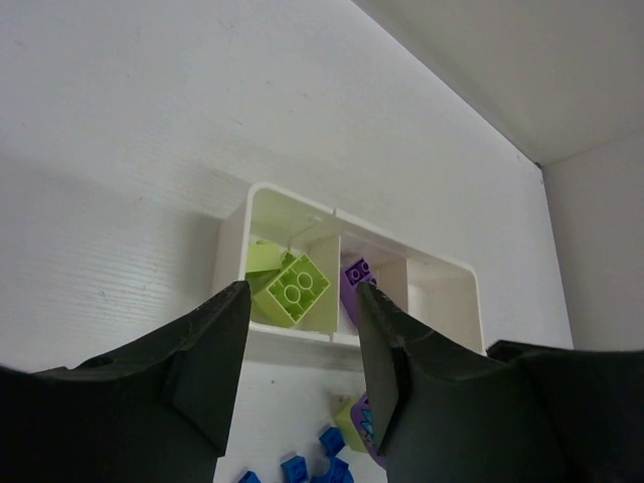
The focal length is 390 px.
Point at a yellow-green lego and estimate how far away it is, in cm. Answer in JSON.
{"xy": [289, 296], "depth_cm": 27.5}
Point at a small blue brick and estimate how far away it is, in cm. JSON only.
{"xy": [332, 440], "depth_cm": 30.7}
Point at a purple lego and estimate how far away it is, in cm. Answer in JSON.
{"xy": [358, 272], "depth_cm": 34.3}
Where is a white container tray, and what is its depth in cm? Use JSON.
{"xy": [433, 287], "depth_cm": 43.8}
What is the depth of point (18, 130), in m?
0.230
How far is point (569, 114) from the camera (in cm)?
71.8
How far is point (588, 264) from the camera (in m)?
0.756
